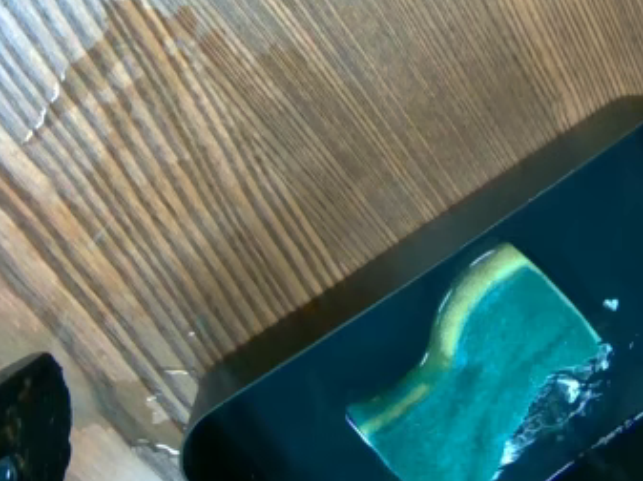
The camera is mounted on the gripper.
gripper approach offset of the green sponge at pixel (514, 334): 14.2 centimeters
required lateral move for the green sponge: right
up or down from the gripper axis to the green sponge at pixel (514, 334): down
